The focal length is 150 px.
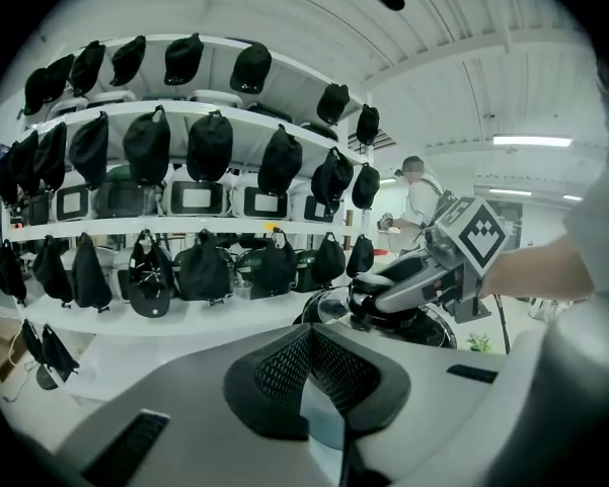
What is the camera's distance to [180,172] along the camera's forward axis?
1.778 feet

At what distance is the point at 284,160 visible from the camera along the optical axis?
0.483 m

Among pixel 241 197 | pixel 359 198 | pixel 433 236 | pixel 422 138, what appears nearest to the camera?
pixel 433 236

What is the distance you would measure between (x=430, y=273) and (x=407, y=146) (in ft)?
11.828

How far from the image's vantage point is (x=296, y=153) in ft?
1.613

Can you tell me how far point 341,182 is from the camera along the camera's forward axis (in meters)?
0.636

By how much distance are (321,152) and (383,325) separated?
0.805 metres

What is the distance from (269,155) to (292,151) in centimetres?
8.1

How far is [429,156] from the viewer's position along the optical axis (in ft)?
7.795

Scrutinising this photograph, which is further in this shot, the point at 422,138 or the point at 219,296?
the point at 422,138

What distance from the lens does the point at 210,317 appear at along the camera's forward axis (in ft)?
1.789

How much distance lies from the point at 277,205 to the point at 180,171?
19.17 inches

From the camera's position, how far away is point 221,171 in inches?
18.41

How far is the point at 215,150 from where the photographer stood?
383 mm

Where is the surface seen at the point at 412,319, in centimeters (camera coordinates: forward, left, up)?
(17.6, -15.4, -10.8)

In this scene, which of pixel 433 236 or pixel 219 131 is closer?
pixel 433 236

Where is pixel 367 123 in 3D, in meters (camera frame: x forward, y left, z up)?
(0.706, -0.351, 0.691)

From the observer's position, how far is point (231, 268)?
72.5 cm

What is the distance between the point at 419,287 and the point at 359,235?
0.733 meters

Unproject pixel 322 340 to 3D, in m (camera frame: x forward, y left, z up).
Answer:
(0.084, -0.011, -0.060)

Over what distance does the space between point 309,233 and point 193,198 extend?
1.795 ft

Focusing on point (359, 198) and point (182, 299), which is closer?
point (182, 299)

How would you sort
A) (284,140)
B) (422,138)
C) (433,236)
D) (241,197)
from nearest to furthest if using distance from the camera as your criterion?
(433,236) < (284,140) < (241,197) < (422,138)
